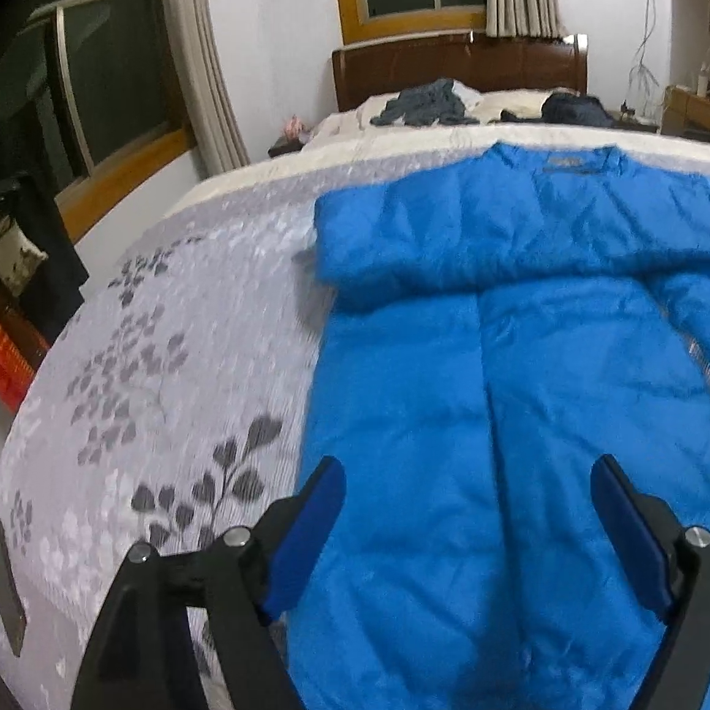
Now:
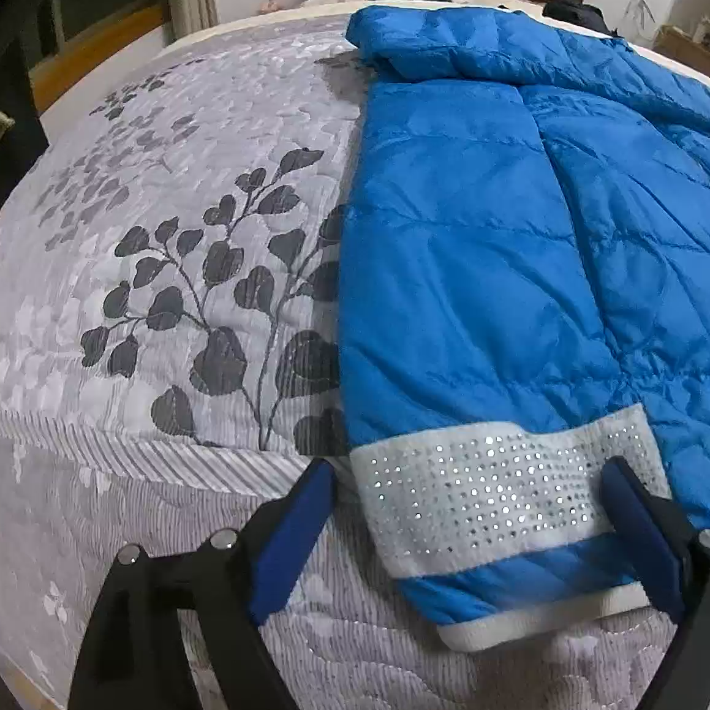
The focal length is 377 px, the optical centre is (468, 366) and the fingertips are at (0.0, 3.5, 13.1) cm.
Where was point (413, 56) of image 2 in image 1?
[358, 282]
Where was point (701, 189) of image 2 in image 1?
[685, 405]
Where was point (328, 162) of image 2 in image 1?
[285, 439]
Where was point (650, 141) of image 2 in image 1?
[628, 346]
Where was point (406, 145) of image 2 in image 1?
[343, 439]
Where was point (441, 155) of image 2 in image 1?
[372, 456]
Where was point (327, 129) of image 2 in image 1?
[287, 386]
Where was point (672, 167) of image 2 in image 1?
[650, 384]
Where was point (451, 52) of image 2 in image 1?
[394, 273]
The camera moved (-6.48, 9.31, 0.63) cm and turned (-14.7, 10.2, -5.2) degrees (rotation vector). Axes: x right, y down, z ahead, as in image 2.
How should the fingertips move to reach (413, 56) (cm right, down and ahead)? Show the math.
Same point in image 1: (358, 282)
Lens distortion: too large to triangulate
Depth by eye ~ 19.0 cm
Right of the camera ~ -3.7 cm
Down from the camera ~ -21.1 cm
Offset = (right, down, depth) - fingertips = (-3.7, -21.1, 19.0) - (0.0, 3.5, 13.1) = (-3.7, -24.6, 5.9) cm
Between the fingers? no
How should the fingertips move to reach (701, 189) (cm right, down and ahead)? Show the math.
Same point in image 1: (685, 405)
Lens distortion: too large to triangulate
Depth by eye ~ 18.5 cm
Right of the camera ~ 14.7 cm
Down from the camera ~ -11.1 cm
Offset = (right, down, depth) - fingertips = (14.7, -11.1, 18.5) - (0.0, 3.5, 13.1) = (14.7, -14.6, 5.4) cm
Between the fingers? no
